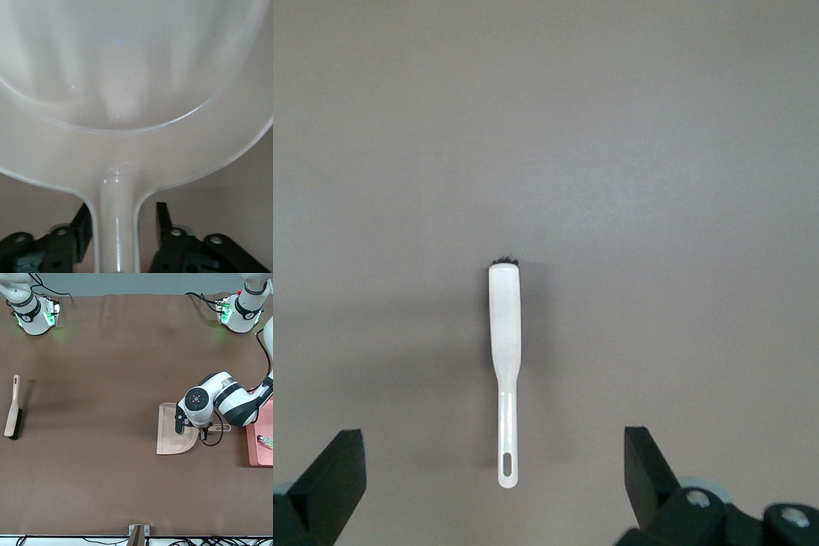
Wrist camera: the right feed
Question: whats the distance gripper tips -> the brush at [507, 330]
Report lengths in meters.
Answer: roughly 0.393m

